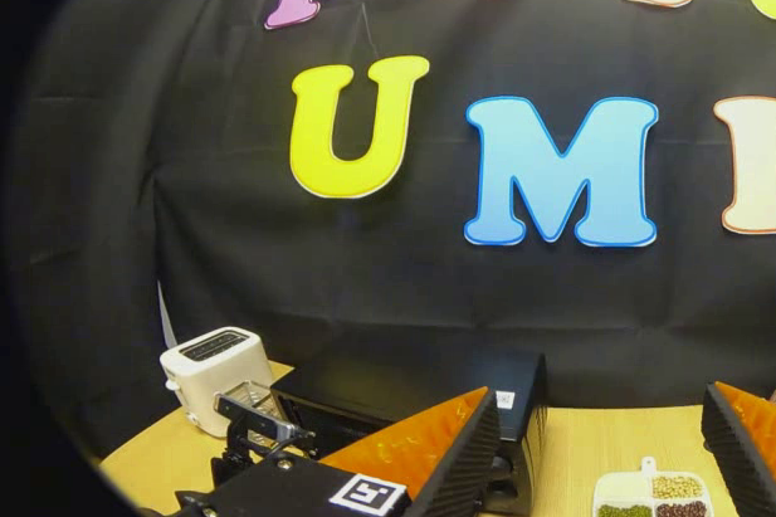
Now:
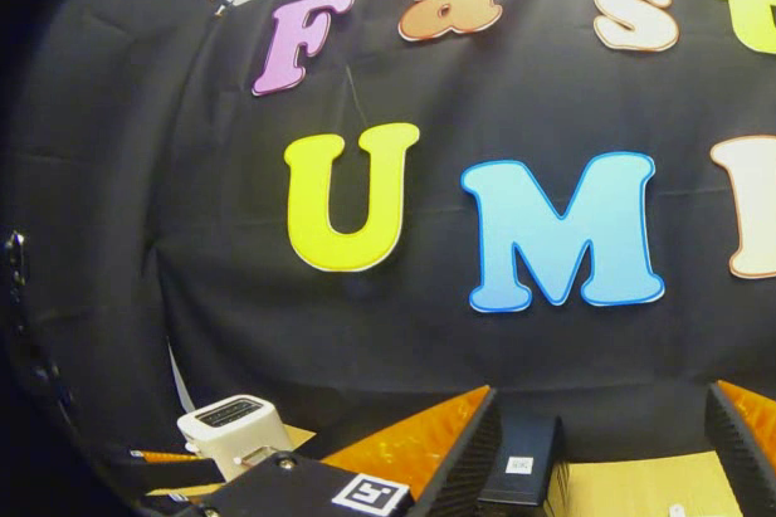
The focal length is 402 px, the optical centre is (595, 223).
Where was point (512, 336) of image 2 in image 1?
[502, 271]
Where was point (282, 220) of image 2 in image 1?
[284, 147]
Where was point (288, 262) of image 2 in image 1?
[286, 188]
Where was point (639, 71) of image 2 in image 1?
[652, 23]
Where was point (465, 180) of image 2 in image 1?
[471, 113]
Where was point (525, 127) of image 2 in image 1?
[534, 67]
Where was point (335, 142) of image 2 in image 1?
[344, 72]
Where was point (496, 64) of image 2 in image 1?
[511, 7]
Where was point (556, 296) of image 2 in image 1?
[550, 232]
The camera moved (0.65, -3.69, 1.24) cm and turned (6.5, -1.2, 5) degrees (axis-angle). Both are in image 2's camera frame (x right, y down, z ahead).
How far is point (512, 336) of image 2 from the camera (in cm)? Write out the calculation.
Match in image 1: (502, 271)
Lens distortion: too large to triangulate
Estimated depth ≈ 66.7 cm
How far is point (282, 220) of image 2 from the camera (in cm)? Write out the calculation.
Match in image 1: (284, 147)
Lens distortion: too large to triangulate
Estimated depth ≈ 64.3 cm
